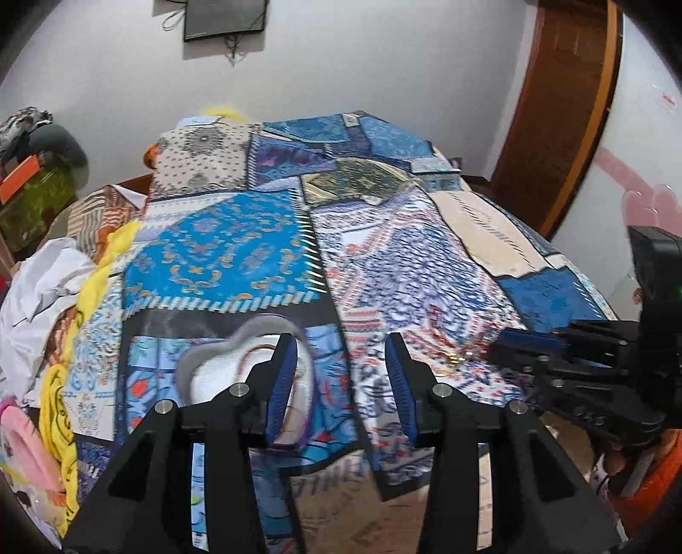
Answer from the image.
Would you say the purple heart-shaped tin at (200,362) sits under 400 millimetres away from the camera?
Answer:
Yes
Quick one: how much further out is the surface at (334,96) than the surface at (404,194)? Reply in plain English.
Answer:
Around 883 millimetres, I think.
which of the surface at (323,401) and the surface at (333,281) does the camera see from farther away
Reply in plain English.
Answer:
The surface at (333,281), it's more distant.
